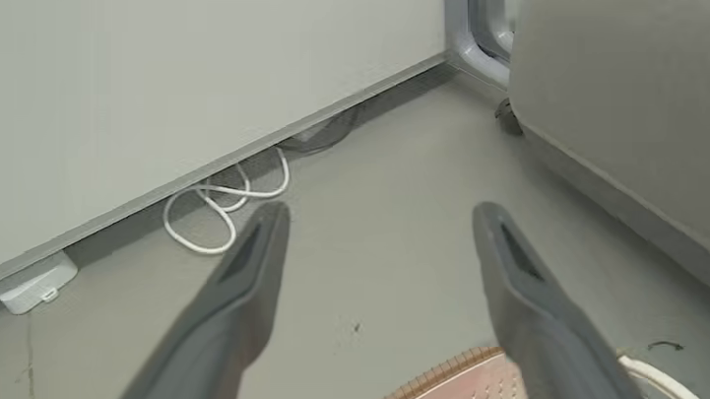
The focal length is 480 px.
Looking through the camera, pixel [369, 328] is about 55.3 centimetres away.
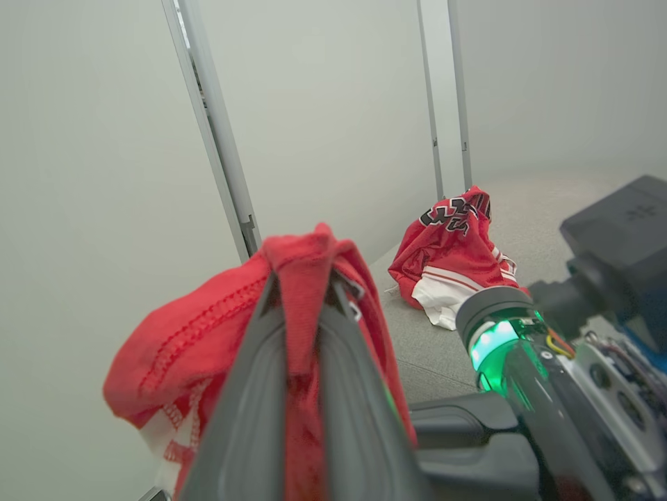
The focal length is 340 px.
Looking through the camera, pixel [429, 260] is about 53.5 centimetres away.
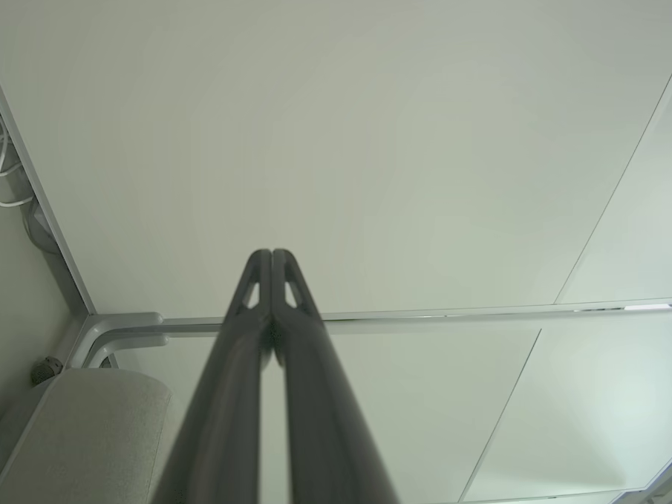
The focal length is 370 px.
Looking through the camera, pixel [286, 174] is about 67.7 centimetres away.
